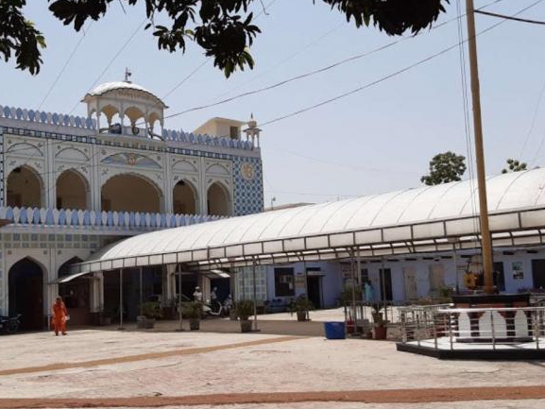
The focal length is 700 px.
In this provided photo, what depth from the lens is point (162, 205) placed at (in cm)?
3271

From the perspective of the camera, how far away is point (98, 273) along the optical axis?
29.3m

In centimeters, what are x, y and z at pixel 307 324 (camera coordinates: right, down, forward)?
(119, 410, 2396)

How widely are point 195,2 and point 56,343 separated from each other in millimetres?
18020

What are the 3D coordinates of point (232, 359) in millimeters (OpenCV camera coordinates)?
(-803, 3133, 14168)

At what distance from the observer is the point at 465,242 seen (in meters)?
18.2

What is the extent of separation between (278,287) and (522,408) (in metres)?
28.0

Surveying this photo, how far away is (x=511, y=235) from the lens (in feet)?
58.6

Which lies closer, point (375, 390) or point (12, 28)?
point (12, 28)

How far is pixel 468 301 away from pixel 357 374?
11.5 ft

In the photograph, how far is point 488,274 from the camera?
13.5 metres

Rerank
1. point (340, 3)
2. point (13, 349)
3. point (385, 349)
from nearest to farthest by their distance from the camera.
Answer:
point (340, 3)
point (385, 349)
point (13, 349)

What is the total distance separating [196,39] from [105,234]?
2631 cm

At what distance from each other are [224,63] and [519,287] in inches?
1198

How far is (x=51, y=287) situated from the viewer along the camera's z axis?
2801 cm

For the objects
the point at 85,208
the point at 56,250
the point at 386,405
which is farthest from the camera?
the point at 85,208

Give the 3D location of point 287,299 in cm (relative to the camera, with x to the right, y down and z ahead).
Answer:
(77, 487, 3577)

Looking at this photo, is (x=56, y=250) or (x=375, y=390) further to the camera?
(x=56, y=250)

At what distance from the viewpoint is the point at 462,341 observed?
13.7 m

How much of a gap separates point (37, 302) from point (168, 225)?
671cm

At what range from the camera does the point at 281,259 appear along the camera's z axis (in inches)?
1039

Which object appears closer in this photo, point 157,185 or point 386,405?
point 386,405

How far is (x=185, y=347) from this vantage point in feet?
57.2
